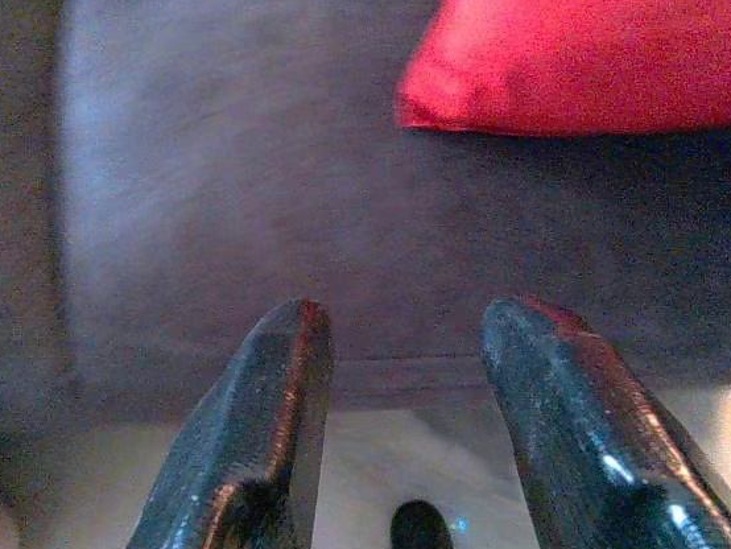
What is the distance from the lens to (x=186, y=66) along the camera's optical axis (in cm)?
30.7

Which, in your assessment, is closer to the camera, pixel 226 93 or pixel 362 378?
pixel 226 93

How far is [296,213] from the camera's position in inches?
11.42

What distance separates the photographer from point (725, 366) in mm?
327

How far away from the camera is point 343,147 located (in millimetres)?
287

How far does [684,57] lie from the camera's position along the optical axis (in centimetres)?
21.3

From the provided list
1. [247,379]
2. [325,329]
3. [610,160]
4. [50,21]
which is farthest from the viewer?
[50,21]

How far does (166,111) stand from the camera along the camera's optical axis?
0.303m

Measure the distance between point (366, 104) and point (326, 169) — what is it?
40 mm

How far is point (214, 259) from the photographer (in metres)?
0.300

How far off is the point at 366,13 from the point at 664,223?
0.649 feet

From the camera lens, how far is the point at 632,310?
0.300 meters

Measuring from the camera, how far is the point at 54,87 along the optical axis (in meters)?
0.321

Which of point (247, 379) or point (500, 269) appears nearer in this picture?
point (247, 379)

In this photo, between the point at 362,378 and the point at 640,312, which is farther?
the point at 362,378

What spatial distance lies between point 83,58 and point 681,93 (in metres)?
0.321

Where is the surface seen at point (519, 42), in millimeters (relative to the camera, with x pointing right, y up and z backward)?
(67, 101, -234)

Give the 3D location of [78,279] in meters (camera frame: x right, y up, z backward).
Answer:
(-0.168, -0.003, -0.317)

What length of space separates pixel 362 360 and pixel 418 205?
103 mm

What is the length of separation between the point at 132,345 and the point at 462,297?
201 mm

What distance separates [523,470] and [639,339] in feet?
0.873

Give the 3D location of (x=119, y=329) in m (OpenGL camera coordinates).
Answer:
(-0.148, -0.033, -0.324)

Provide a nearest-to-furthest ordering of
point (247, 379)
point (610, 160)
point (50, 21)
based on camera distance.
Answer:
point (247, 379), point (610, 160), point (50, 21)
